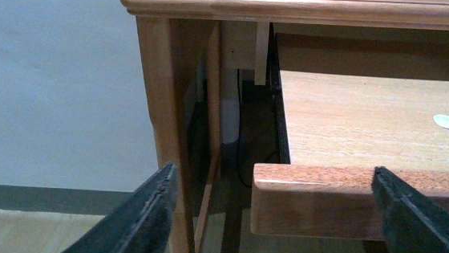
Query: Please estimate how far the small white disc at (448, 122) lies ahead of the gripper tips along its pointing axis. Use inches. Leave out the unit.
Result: 6.1
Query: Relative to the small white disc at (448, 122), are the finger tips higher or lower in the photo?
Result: lower
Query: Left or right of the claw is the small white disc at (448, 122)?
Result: right
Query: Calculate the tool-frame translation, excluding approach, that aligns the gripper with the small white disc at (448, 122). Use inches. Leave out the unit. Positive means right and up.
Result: 6.6, -3.1
